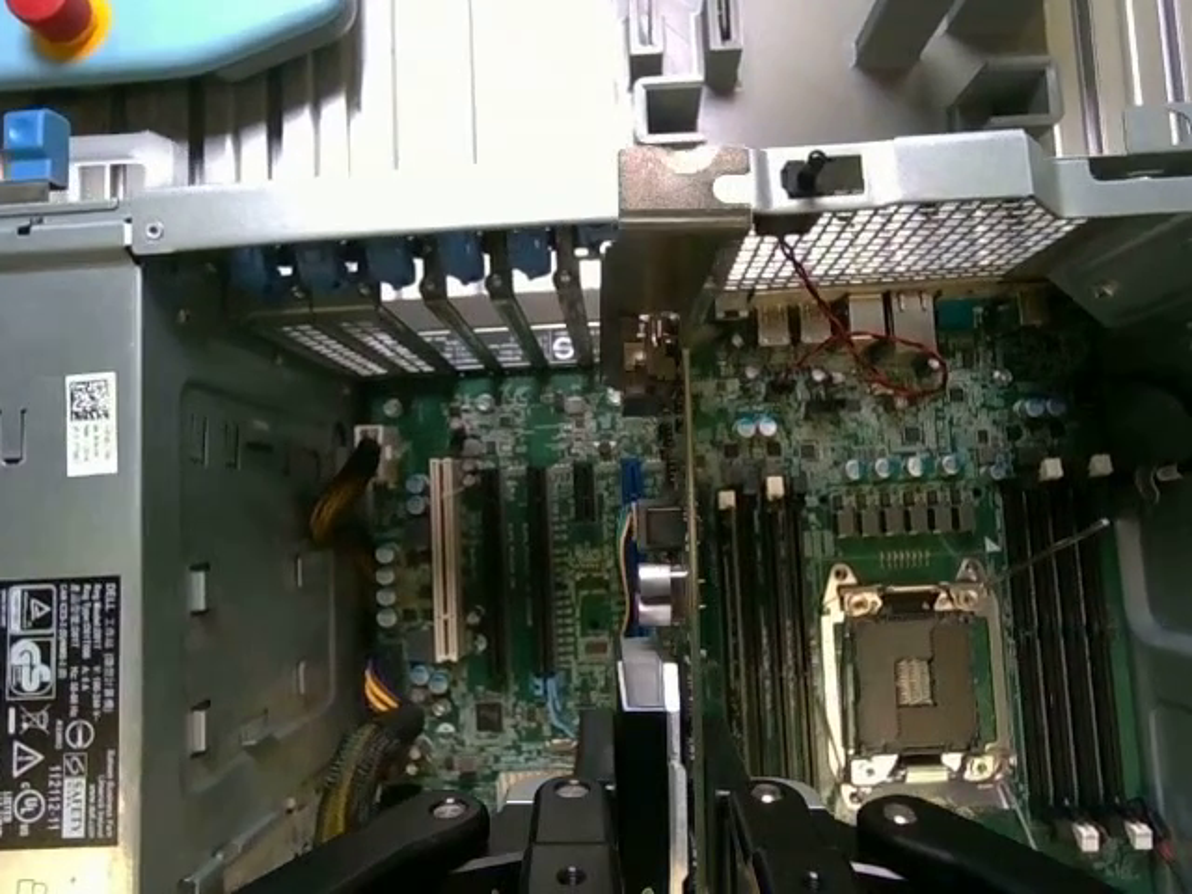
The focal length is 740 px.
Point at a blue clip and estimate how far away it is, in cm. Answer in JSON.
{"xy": [34, 153], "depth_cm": 19.3}
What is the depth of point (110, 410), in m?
0.184
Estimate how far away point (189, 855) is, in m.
0.194
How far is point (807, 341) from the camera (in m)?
0.312
